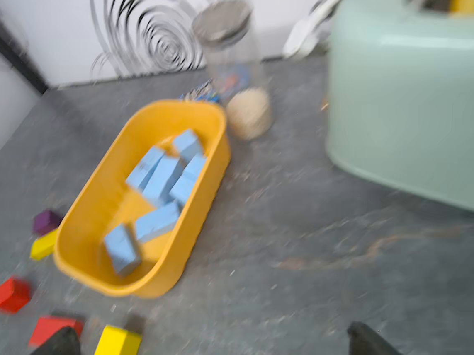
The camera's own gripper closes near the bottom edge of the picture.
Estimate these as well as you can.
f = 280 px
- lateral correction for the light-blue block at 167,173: Left.
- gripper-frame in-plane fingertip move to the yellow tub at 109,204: Left by 5.9 inches / down by 4.7 inches.
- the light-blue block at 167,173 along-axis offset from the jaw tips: 10.8 inches.
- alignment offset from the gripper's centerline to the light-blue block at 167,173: Left by 2.5 inches / down by 2.8 inches.
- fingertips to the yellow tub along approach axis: 11.0 inches.
